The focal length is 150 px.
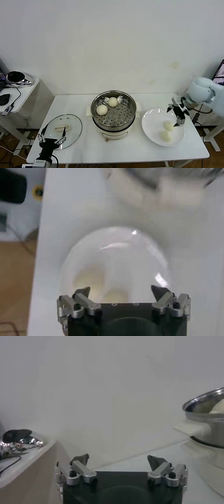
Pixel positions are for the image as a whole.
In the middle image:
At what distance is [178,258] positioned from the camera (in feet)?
1.54

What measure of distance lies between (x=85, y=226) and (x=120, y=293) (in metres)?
0.21

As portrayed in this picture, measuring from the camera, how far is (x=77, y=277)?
1.352ft

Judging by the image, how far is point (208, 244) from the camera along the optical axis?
484 mm

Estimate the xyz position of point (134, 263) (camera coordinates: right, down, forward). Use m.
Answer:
(0.065, 0.034, 0.441)

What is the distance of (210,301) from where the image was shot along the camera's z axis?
1.607ft

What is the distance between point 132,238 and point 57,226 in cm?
21.1

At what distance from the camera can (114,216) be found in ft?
1.43

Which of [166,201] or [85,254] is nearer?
[166,201]

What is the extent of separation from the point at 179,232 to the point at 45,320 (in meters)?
0.47

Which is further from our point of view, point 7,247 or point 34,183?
point 7,247

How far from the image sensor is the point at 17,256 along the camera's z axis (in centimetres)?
112.7

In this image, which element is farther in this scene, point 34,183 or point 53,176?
point 34,183

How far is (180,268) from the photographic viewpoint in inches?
18.50

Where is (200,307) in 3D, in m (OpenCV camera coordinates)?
(0.292, 0.183, 0.484)

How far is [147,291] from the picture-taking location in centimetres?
44.6

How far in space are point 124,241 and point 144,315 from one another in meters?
0.30
